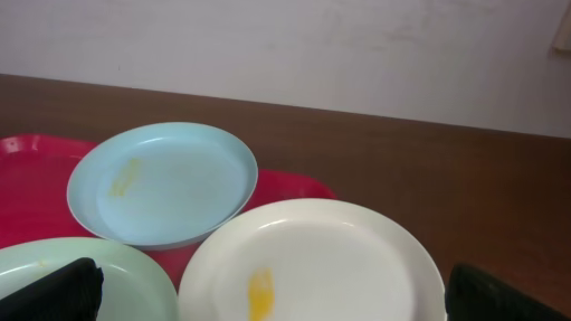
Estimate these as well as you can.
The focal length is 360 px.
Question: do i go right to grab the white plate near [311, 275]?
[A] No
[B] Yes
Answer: [B] Yes

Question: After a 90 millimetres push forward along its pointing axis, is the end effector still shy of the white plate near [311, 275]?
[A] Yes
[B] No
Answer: [A] Yes

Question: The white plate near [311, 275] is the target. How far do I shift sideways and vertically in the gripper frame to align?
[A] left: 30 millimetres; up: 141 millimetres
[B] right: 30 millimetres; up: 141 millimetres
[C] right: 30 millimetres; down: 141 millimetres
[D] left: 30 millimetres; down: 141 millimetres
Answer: [C] right: 30 millimetres; down: 141 millimetres

